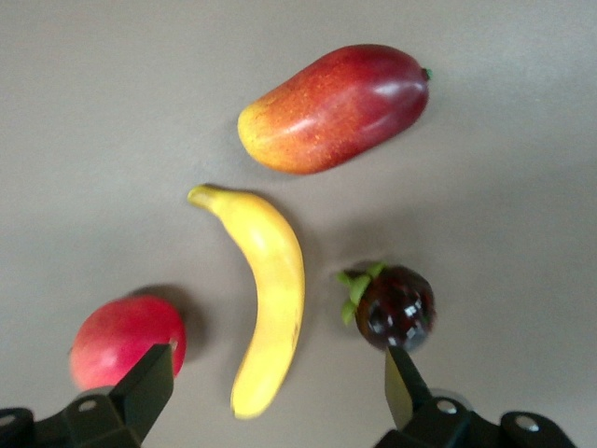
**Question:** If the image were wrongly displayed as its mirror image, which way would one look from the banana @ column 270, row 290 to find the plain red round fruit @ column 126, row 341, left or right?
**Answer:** Right.

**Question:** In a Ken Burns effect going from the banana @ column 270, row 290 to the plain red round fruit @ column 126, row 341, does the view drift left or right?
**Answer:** Left.

